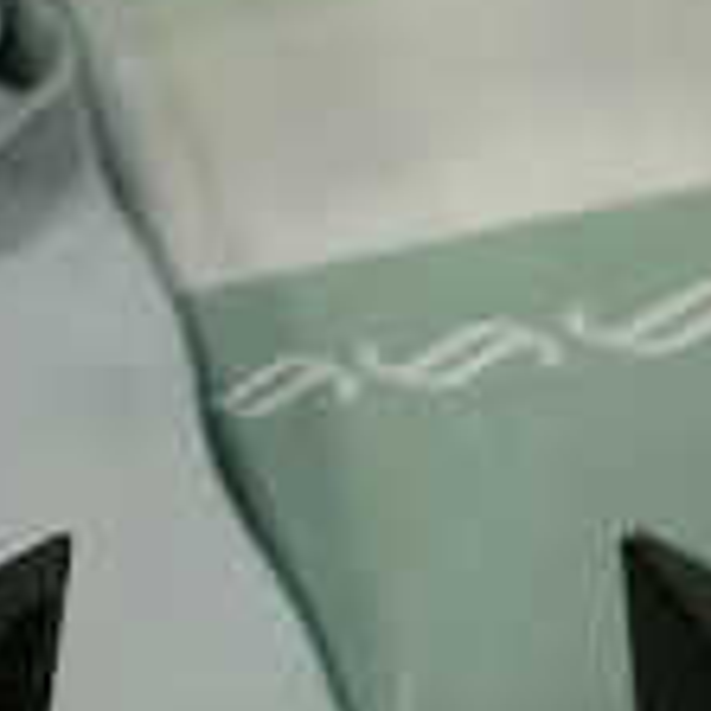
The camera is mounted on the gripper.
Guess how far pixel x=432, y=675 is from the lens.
Looks like 0.265 m.
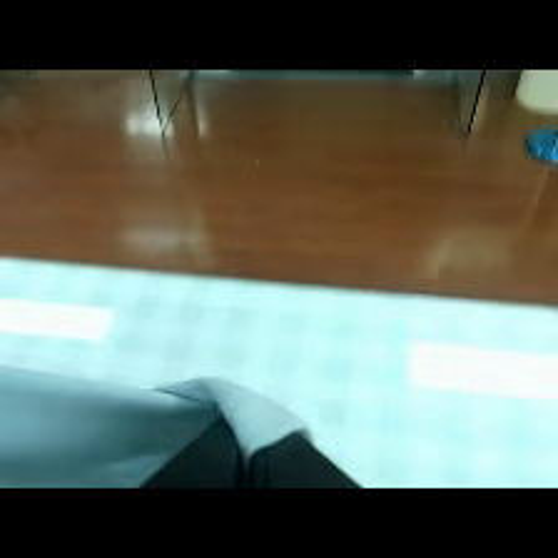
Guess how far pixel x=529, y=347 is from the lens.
Looks like 0.786 m.
